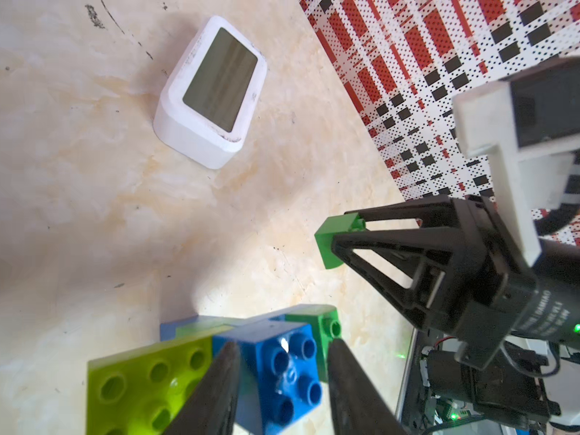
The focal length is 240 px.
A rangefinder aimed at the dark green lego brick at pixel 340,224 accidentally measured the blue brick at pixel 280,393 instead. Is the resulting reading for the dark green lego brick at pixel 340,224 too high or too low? too low
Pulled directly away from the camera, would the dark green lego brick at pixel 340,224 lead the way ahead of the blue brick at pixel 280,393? yes
